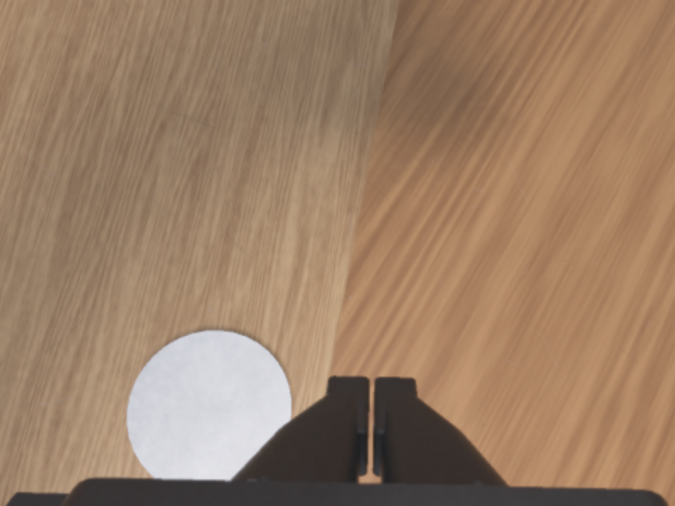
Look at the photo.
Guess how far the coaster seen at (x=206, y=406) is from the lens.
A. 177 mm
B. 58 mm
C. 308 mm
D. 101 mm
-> C
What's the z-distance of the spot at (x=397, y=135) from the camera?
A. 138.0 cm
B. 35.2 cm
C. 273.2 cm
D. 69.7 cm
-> B
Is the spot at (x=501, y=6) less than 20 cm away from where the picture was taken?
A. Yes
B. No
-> B
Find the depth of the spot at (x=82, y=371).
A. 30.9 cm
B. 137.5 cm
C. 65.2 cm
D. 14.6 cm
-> A
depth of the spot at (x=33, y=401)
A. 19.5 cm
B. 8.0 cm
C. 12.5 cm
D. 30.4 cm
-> D
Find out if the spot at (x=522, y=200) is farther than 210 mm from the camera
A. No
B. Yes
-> B
